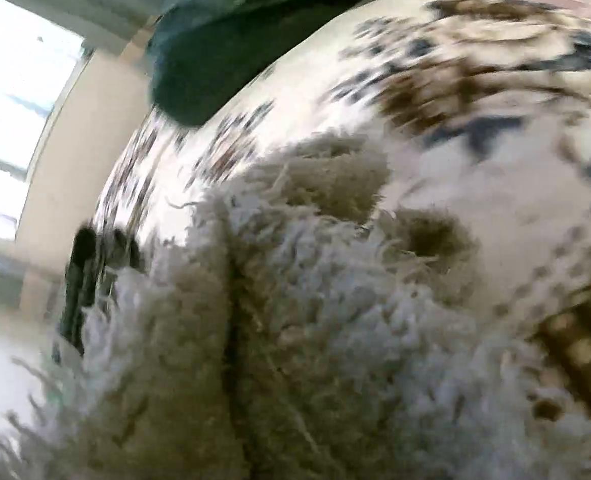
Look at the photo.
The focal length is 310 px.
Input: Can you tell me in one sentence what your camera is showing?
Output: A shaggy grey fabric item fills the foreground, with a cream patterned fabric, a dark green object and a bright window behind it.
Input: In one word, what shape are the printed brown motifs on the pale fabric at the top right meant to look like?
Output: Flowers
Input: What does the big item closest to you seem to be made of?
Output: It seems to be made of a soft, fluffy fabric like fleece or faux fur.
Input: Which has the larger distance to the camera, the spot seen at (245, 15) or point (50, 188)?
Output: point (50, 188)
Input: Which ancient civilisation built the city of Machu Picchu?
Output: The Inca civilisation built Machu Picchu.
